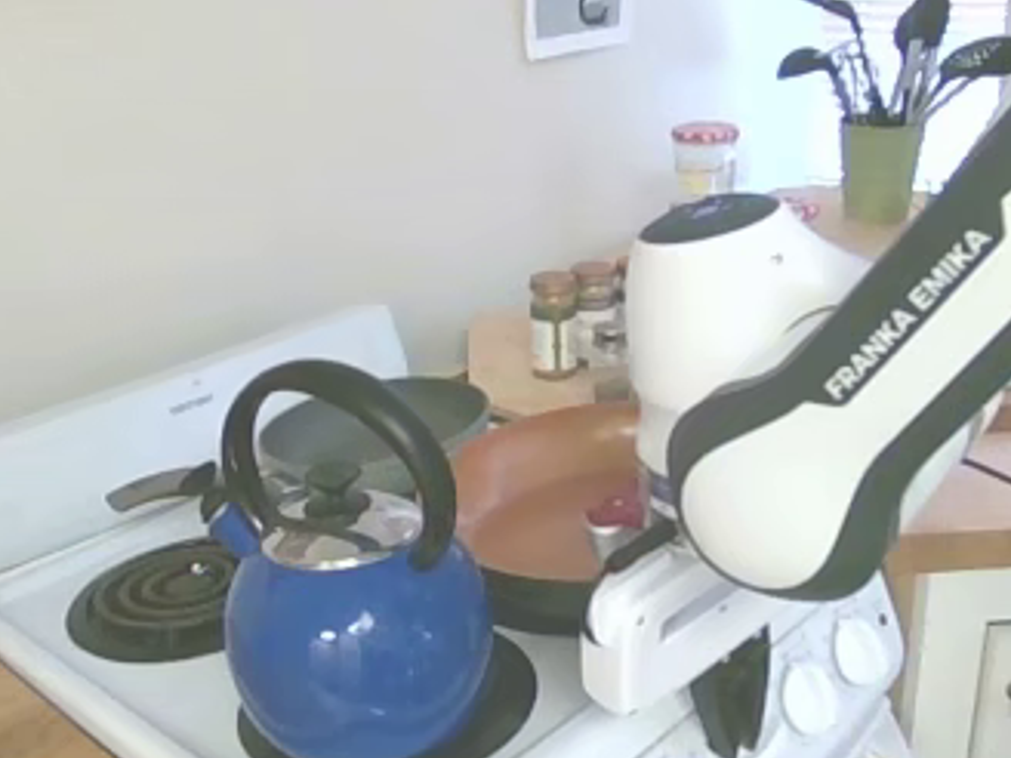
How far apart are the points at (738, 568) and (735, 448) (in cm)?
5.4
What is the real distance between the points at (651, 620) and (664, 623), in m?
0.015
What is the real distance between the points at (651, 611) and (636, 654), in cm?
2.4
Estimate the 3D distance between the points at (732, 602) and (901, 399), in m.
0.256
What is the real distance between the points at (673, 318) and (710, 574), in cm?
15.3
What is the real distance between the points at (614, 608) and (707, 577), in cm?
5.9
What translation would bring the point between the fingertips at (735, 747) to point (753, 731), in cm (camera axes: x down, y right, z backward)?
-1.3, 0.8, 1.2
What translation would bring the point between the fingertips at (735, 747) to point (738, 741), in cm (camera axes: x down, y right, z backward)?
-0.9, -0.3, 2.0
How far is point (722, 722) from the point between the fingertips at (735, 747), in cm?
3.8
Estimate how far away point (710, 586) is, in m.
0.652
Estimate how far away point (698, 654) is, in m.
0.659
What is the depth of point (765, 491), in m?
0.471
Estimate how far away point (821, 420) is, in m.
0.453
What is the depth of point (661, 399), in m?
0.598
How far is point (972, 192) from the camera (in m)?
0.396
